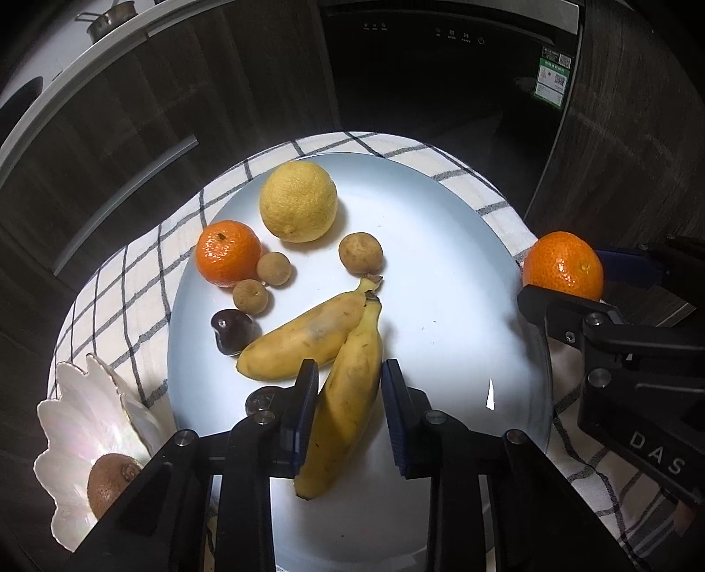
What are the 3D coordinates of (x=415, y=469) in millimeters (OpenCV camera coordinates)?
(19, 48, 64)

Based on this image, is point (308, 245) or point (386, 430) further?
point (308, 245)

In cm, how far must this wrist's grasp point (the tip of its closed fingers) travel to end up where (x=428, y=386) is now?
4.7

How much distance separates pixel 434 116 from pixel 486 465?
0.57 metres

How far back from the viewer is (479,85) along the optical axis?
0.960 ft

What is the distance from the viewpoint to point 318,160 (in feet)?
0.71

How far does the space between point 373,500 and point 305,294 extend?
0.13 meters

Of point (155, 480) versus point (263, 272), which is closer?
point (155, 480)

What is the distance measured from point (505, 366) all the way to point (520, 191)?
0.40 m

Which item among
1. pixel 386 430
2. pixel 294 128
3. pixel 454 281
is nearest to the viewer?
pixel 386 430

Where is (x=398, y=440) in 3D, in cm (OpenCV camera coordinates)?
(1.6, 4.4, 7.6)

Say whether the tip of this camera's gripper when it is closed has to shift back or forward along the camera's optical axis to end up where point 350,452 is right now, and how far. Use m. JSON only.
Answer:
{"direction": "back", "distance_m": 0.024}

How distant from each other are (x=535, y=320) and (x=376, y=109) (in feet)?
2.14

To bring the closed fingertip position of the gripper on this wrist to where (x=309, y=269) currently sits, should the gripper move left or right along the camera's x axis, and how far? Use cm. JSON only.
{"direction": "left", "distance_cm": 2.7}

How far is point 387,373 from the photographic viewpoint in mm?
108

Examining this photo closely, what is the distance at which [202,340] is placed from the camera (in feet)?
0.53

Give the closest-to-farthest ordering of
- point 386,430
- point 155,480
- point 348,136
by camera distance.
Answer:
point 155,480 < point 386,430 < point 348,136

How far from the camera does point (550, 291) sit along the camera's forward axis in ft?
0.29

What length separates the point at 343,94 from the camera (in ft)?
1.94

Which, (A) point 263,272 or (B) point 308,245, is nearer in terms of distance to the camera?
(A) point 263,272

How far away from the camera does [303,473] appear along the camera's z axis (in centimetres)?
9.9

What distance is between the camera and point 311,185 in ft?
0.52

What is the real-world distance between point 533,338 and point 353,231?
142mm

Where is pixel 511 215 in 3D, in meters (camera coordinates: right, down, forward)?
(0.137, -0.071, 0.191)

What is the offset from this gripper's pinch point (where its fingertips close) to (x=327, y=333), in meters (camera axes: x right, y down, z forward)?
(-0.011, -0.017, 0.005)

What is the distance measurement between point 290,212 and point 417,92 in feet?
1.54

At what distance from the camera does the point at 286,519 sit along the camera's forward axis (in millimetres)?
108
